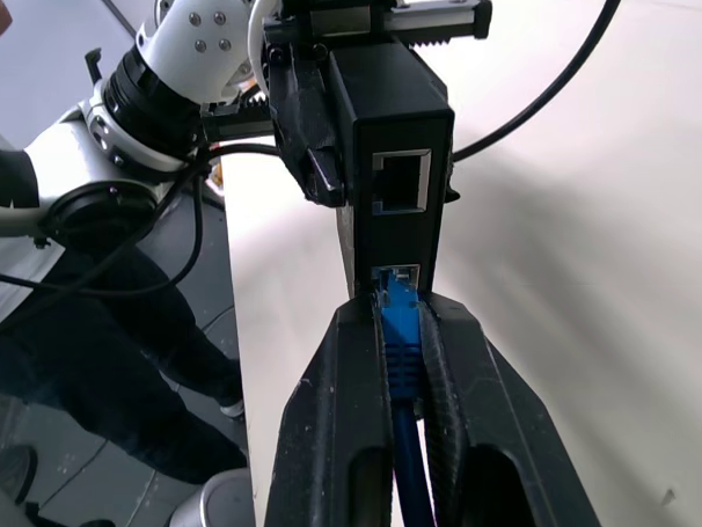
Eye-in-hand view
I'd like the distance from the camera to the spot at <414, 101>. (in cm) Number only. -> 8.8
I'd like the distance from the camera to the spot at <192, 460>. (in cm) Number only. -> 83.9
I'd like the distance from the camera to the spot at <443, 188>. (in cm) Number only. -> 9.1
